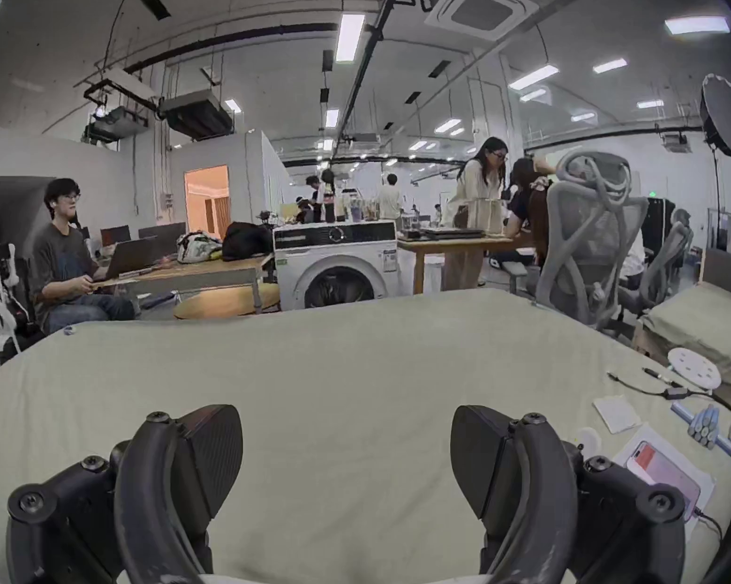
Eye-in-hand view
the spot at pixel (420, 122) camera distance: 7.04 meters
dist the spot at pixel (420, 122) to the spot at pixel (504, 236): 7.56 meters
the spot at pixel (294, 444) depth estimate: 0.33 meters
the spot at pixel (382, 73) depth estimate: 5.57 meters
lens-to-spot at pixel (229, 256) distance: 1.04 meters
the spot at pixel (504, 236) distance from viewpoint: 1.35 meters
